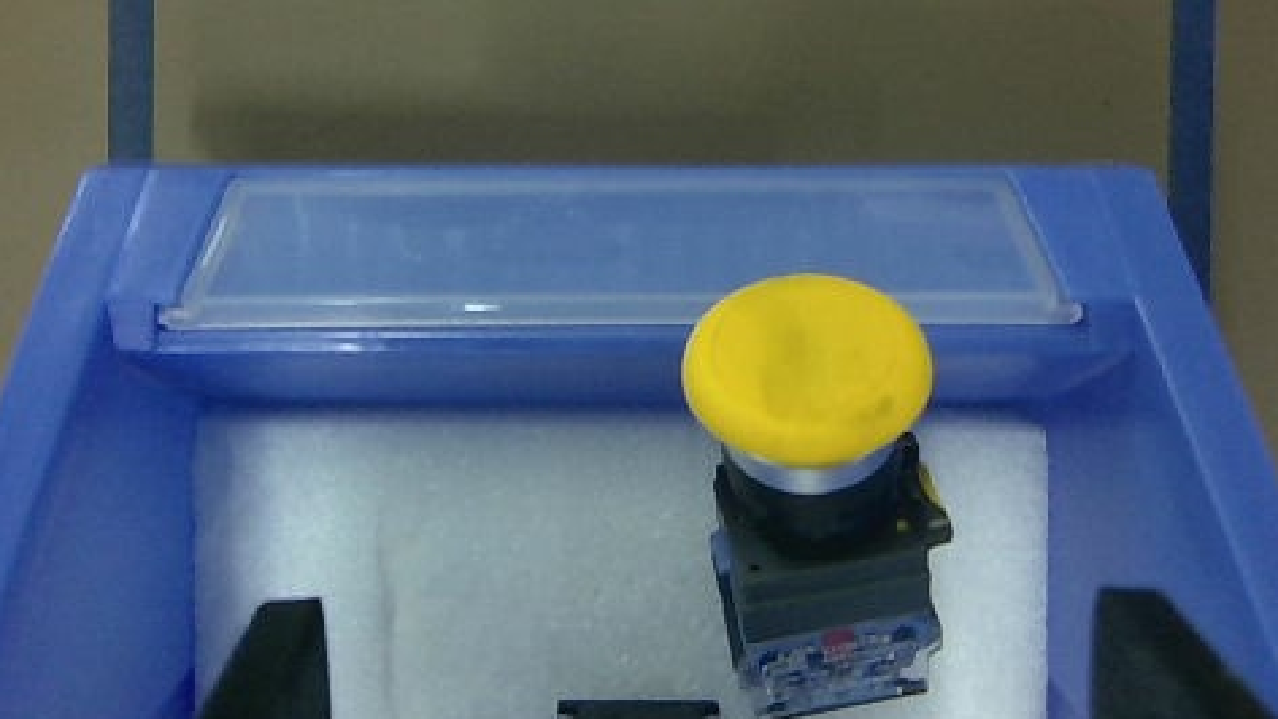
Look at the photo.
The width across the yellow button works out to 3.8 cm.
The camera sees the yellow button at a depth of 19.4 cm.
